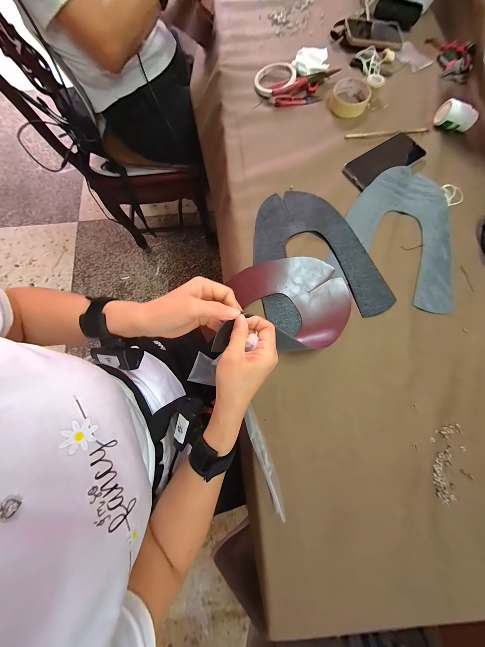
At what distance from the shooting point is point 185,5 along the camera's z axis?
1.635ft

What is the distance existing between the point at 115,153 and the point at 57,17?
0.982ft

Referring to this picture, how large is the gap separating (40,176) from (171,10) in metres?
1.248

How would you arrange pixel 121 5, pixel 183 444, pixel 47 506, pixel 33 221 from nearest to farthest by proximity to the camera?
pixel 47 506 < pixel 183 444 < pixel 121 5 < pixel 33 221

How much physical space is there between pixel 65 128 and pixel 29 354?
2.695 feet

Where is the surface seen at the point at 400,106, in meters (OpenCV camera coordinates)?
(0.349, -0.480, 0.457)

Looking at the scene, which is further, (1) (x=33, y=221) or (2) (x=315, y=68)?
(1) (x=33, y=221)

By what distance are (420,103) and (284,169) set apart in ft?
1.196

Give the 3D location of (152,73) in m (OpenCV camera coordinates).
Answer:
(-0.241, -0.673, 0.557)

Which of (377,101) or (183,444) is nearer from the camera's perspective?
(183,444)

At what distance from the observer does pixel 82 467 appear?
0.528ft

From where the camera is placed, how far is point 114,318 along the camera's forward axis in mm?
247

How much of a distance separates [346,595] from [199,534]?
0.205 metres

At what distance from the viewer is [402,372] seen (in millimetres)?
342

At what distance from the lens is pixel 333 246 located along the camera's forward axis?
0.381 metres

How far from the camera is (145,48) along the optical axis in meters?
0.520

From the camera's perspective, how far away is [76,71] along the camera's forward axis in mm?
527

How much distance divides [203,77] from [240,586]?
1109 millimetres

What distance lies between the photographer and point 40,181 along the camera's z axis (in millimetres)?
1236

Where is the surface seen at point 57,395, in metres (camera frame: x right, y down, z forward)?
(-0.151, 0.059, 0.169)

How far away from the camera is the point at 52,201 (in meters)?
1.189

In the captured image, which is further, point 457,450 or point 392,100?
point 392,100

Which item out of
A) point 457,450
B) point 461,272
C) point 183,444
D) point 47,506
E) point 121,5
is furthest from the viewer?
point 121,5
